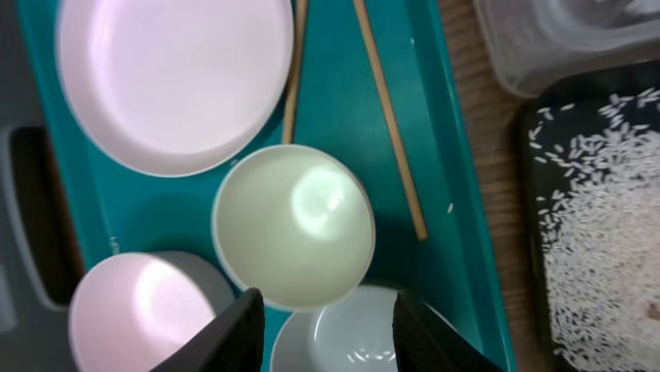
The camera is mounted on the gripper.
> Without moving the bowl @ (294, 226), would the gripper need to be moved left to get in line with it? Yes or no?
Yes.
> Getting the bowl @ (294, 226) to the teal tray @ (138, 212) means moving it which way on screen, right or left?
left
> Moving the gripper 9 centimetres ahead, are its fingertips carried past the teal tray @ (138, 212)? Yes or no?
No.
